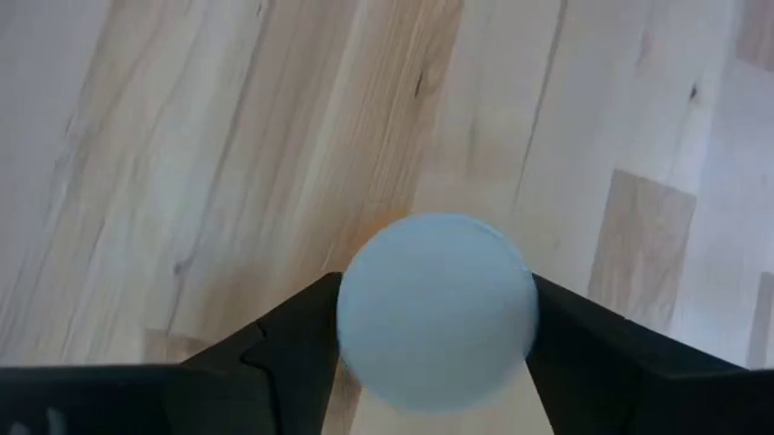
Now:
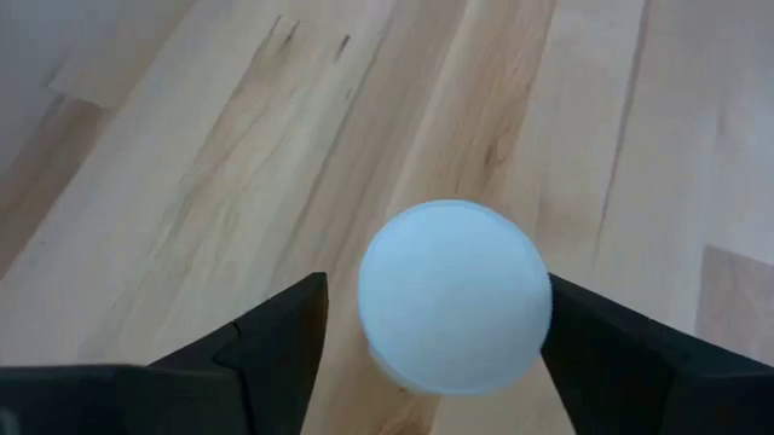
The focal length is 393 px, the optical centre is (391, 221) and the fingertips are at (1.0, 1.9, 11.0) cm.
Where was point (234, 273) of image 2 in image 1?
[155, 228]
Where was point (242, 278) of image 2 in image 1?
[165, 234]
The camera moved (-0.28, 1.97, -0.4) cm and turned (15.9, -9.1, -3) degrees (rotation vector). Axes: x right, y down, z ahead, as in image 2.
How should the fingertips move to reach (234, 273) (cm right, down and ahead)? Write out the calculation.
Match in image 1: (155, 228)
Lens distortion: small
Without the rotation = (155, 228) rotated by (-15.9, 9.1, 3) degrees = (223, 325)
Parallax in y = 325 - 273 = 52 px
Pixels from centre = 325 - 221 = 104 px
Depth = (focal length * move down - pixels from centre * move ahead) / parallax = (393 * 1.97 - 104 * (-0.4)) / 52 = (774.21 - (-41.6)) / 52 = 815.81 / 52 = 15.7 cm
Right of the camera = (x - centre x) * depth / focal length = (234 - 391) * 15.7 / 393 = -6.3 cm
Down from the camera = (y - centre y) * depth / focal length = (273 - 221) * 15.7 / 393 = 2.1 cm
From the fingertips = (right, down, depth) - fingertips = (-6.3, 2.1, 15.7) - (1.0, 1.9, 11.0) = (-7.3, 0.2, 4.7) cm
Is that point where the fingertips would close? no
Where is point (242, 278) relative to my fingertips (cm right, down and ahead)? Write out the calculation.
Match in image 1: (165, 234)
Lens distortion: small
Without the rotation = (165, 234) rotated by (-15.9, 9.1, 3) degrees = (231, 332)
Parallax in y = 332 - 278 = 54 px
Pixels from centre = 332 - 221 = 111 px
Depth = (focal length * move down - pixels from centre * move ahead) / parallax = (393 * 1.97 - 111 * (-0.4)) / 54 = (774.21 - (-44.4)) / 54 = 818.61 / 54 = 15.2 cm
Right of the camera = (x - centre x) * depth / focal length = (242 - 391) * 15.2 / 393 = -5.8 cm
Down from the camera = (y - centre y) * depth / focal length = (278 - 221) * 15.2 / 393 = 2.2 cm
From the fingertips = (right, down, depth) - fingertips = (-5.8, 2.2, 15.2) - (1.0, 1.9, 11.0) = (-6.8, 0.3, 4.2) cm
Is that point where the fingertips would close? no
